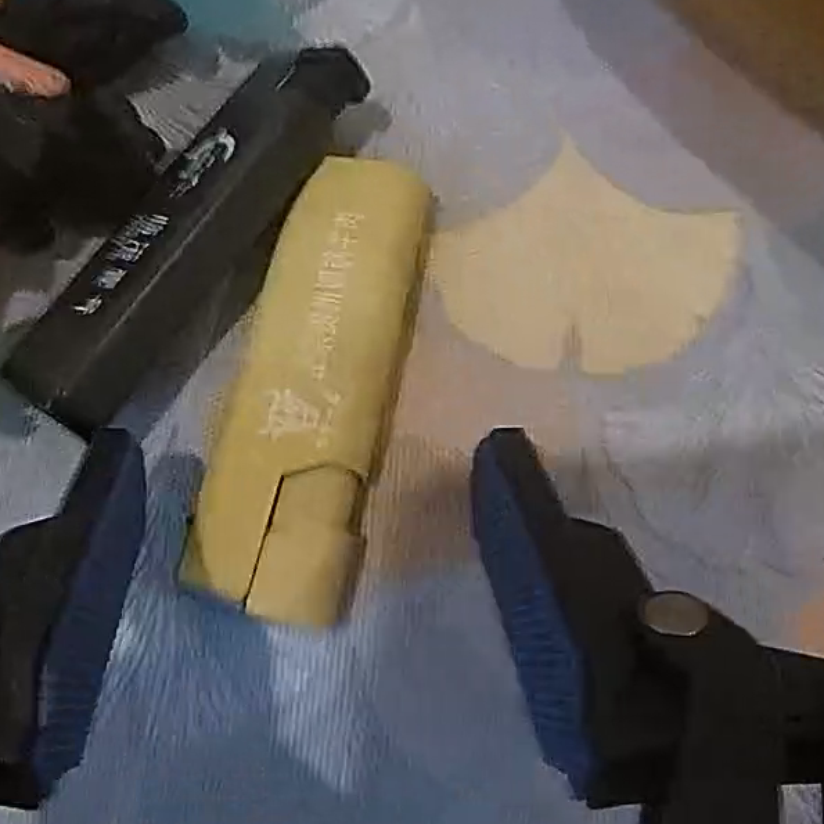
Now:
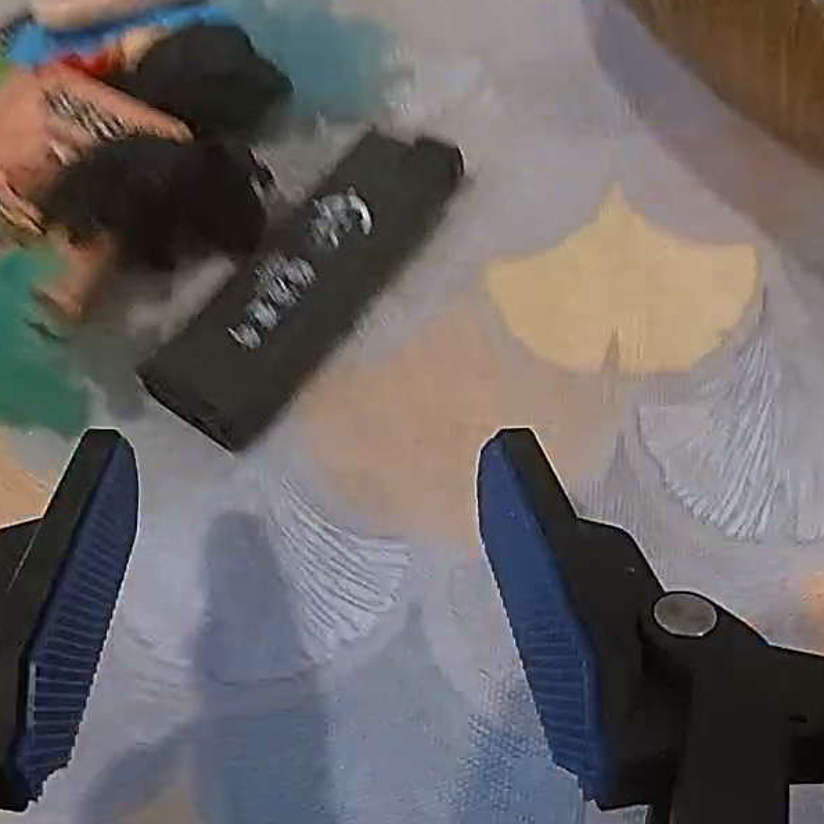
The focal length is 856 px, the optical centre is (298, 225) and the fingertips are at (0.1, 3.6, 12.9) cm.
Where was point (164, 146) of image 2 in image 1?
[33, 106]
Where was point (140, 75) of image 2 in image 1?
[7, 14]
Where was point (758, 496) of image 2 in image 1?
[738, 515]
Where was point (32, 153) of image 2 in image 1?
out of view
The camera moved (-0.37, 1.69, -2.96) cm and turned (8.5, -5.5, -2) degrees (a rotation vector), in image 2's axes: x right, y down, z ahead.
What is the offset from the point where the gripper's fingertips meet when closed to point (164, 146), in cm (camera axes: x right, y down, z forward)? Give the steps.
In image 1: (33, 106)
Lens distortion: small
Corrected for the turn = (33, 106) rotated by (-8.5, 5.5, 2) degrees = (125, 228)
Shift in y = 228 - 146 = 82 px
Pixels from centre = 228 - 225 = 3 px
Depth = (focal length * move down - pixels from centre * move ahead) / shift = (856 * 1.69 - 3 * (-2.96)) / 82 = (1446.64 - (-8.88)) / 82 = 1455.52 / 82 = 17.8 cm
Right of the camera = (x - centre x) * depth / focal length = (164 - 298) * 17.8 / 856 = -2.8 cm
Down from the camera = (y - centre y) * depth / focal length = (146 - 225) * 17.8 / 856 = -1.6 cm
From the fingertips = (right, down, depth) - fingertips = (-2.8, -1.6, 17.8) - (0.1, 3.6, 12.9) = (-2.9, -5.2, 4.9) cm
Between the fingers? no
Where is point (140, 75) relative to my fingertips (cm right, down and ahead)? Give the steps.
In image 1: (7, 14)
Lens distortion: too large to triangulate
Estimated depth: about 20.1 cm
Right of the camera = (x - centre x) * depth / focal length = (140 - 298) * 20.1 / 856 = -3.7 cm
Down from the camera = (y - centre y) * depth / focal length = (75 - 225) * 20.1 / 856 = -3.5 cm
From the fingertips = (right, down, depth) - fingertips = (-3.7, -3.5, 20.1) - (0.1, 3.6, 12.9) = (-3.8, -7.1, 7.2) cm
Between the fingers? no
